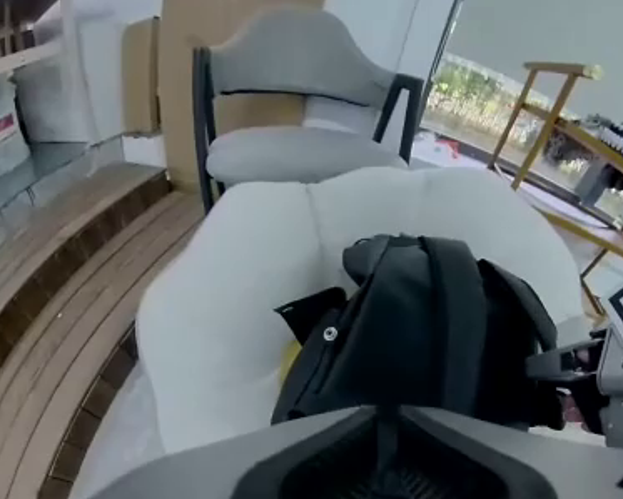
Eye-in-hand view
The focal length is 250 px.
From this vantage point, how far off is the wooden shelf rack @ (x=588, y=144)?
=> about 32.6 cm
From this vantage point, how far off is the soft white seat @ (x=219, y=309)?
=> about 37.8 cm
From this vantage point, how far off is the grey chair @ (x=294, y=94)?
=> about 74.6 cm
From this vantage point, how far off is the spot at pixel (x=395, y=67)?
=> about 66.5 cm
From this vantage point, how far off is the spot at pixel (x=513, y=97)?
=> about 73.5 cm
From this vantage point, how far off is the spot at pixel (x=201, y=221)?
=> about 90.7 cm
